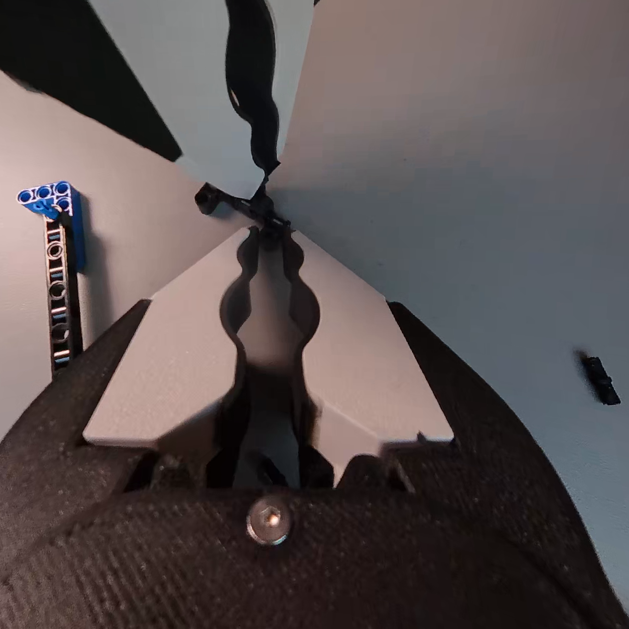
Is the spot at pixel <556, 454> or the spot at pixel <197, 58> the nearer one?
the spot at pixel <197, 58>
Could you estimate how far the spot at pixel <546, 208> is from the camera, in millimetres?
163 mm
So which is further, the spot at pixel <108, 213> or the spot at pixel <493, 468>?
the spot at pixel <108, 213>
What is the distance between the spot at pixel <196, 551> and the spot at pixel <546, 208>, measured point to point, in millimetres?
175 mm
